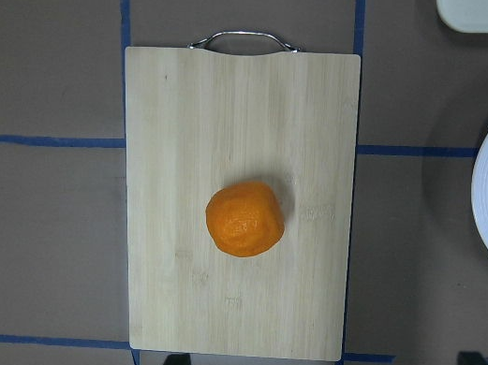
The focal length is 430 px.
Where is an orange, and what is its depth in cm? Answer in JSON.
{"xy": [245, 218], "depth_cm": 40.3}
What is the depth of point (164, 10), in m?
0.45
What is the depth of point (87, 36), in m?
0.46
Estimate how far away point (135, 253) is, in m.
0.49
